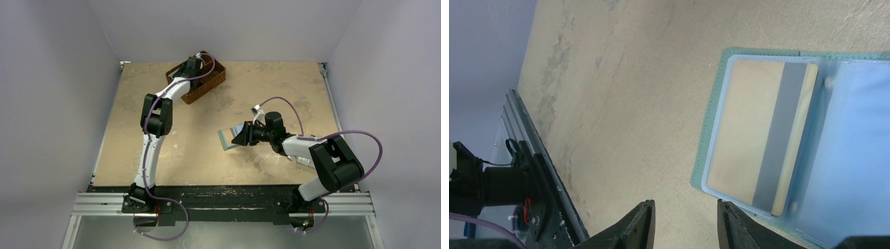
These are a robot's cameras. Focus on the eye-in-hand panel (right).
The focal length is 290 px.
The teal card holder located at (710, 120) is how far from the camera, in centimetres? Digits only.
21.5

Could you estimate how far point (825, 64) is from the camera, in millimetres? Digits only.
148

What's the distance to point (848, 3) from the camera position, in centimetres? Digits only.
15.1

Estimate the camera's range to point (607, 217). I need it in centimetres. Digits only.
31.4

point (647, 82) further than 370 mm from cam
no

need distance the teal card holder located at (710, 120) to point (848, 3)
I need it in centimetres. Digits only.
11.1

